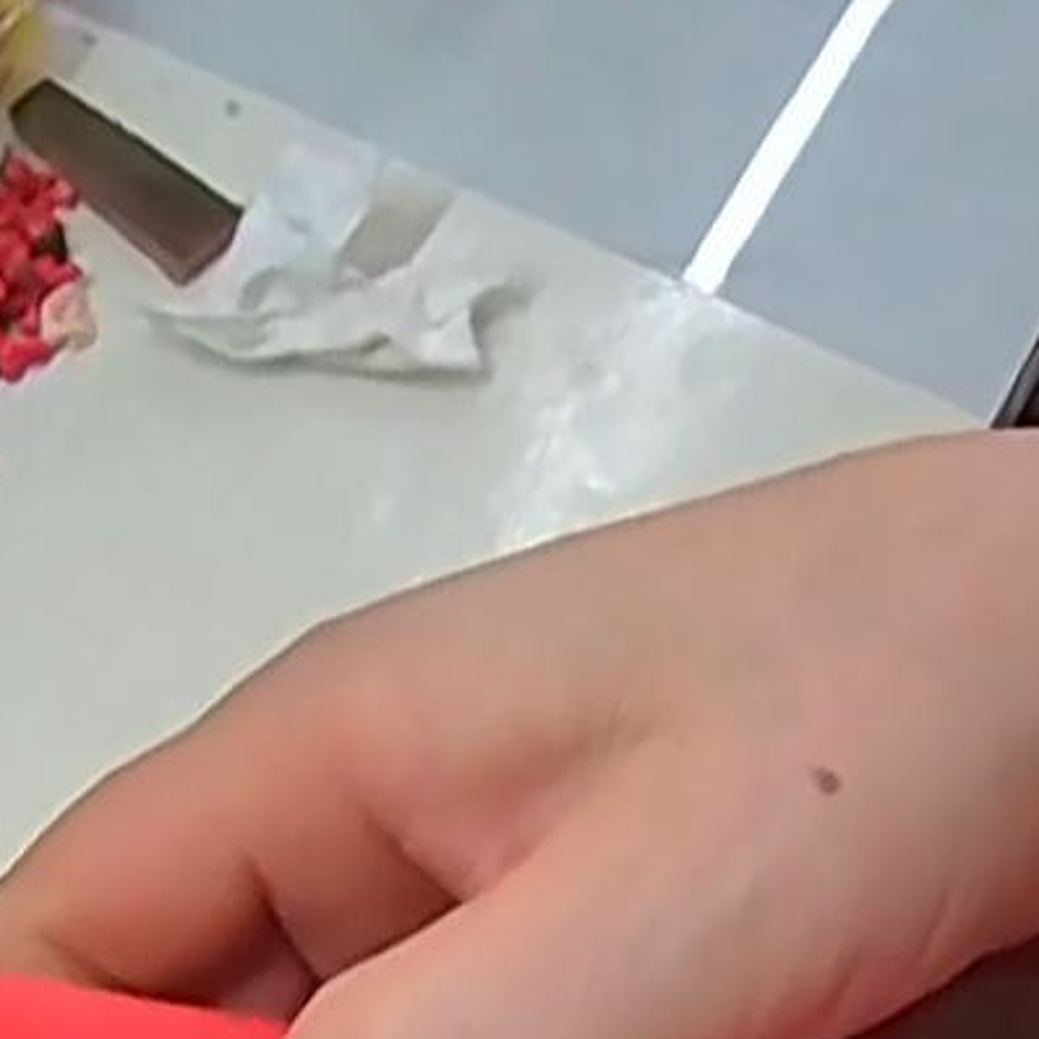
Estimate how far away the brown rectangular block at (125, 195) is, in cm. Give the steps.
Opposite edges: (26, 91), (220, 258)
True size ≈ 4.7 cm
Apparent size = √((220 − 26)² + (258 − 91)²) = 256 px
Focal length ≈ 1960 px
Depth = focal length × true size ÷ apparent size = 1960 × 4.7 ÷ 256 = 36.0 cm
